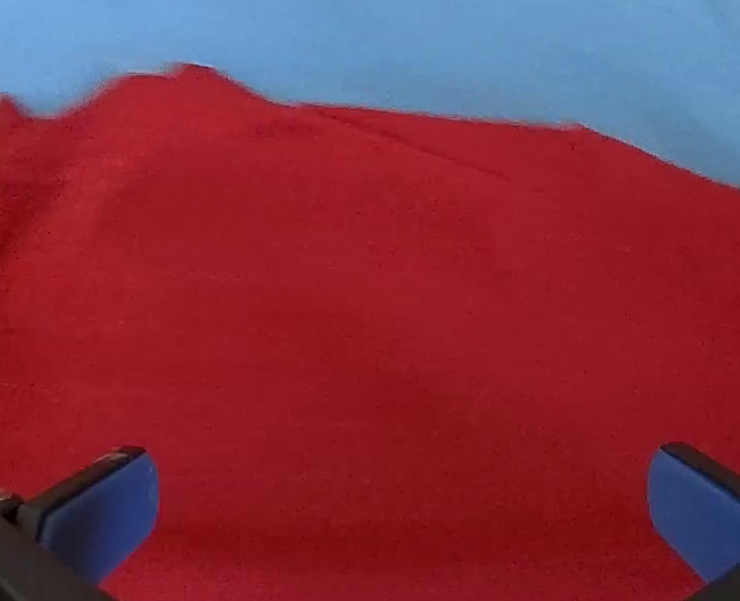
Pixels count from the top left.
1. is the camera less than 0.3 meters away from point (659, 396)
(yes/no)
yes
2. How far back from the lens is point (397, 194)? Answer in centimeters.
about 22.0 centimeters
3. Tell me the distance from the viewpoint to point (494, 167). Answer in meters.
about 0.223 meters
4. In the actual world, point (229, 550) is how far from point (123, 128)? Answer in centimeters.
about 14.3 centimeters
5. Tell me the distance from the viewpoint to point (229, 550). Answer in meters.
about 0.175 meters
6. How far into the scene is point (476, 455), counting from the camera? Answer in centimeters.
about 18.1 centimeters
